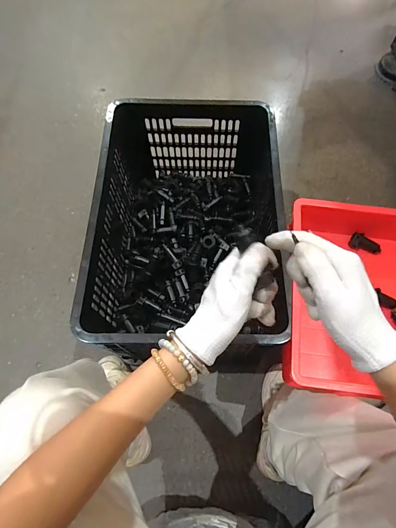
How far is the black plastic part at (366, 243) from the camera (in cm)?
63.5
